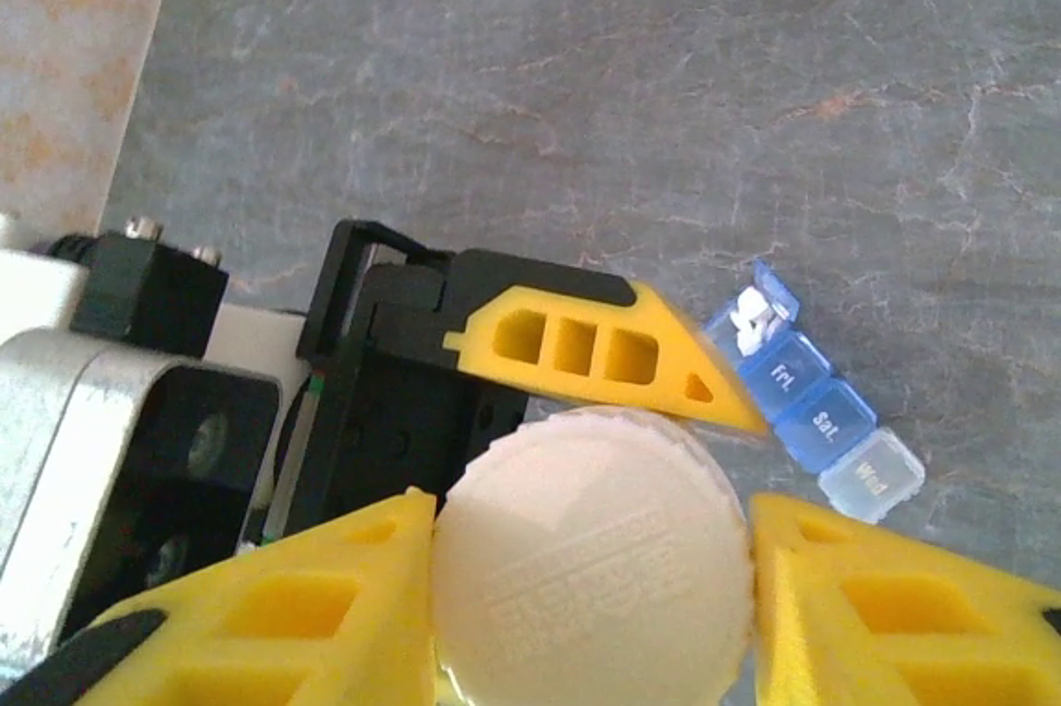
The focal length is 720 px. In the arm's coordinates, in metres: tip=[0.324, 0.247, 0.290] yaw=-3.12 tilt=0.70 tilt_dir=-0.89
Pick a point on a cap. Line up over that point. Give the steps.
Cap: at (592, 564)
Going straight down, the gripper lands at: (601, 531)
Offset right in the image ~ 0.003 m
Offset up in the image ~ -0.001 m
Image right, in the arm's axes = (cos(yaw), sin(yaw)) = (cos(-3.12), sin(-3.12)) = (-1.000, -0.022)
Image up, in the arm's axes = (-sin(yaw), cos(yaw)) = (0.022, -1.000)
Move = offset right * image right + offset up * image up = 0.003 * (-1.000, -0.022) + (-0.001) * (0.022, -1.000) = (-0.003, 0.001) m
New position = tip + move = (0.324, 0.247) + (-0.003, 0.001) = (0.321, 0.248) m
Length of the move = sqrt((-0.003)**2 + 0.001**2) = 0.003 m
Lined up already (within 0.02 m)? 0.003 < 0.02, so yes
